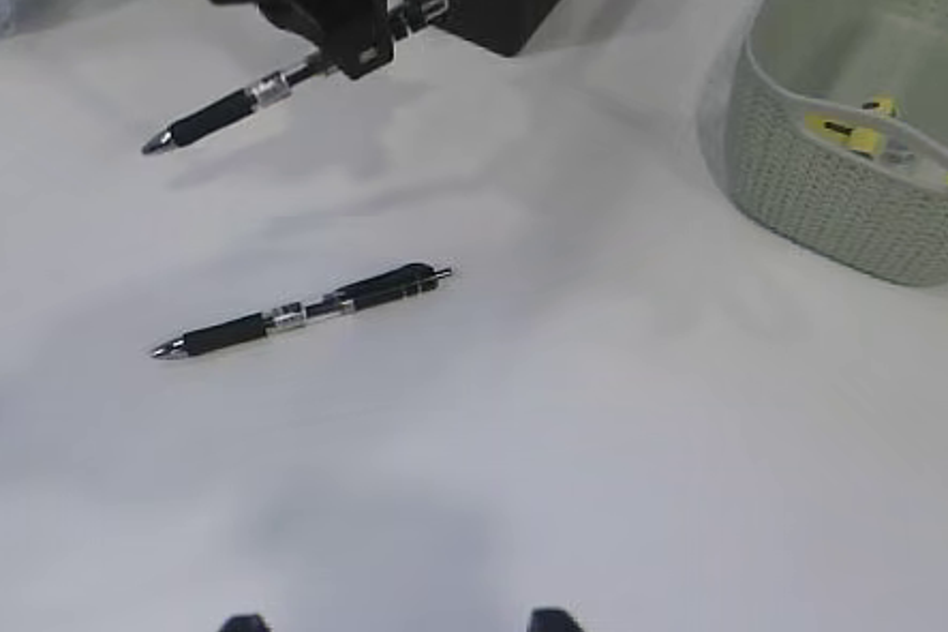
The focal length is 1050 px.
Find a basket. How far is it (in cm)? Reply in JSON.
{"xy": [942, 99], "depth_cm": 55.9}
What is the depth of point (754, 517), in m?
0.447
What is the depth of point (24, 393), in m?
0.488
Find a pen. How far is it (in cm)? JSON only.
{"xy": [416, 279], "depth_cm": 50.3}
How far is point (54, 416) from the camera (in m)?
0.481
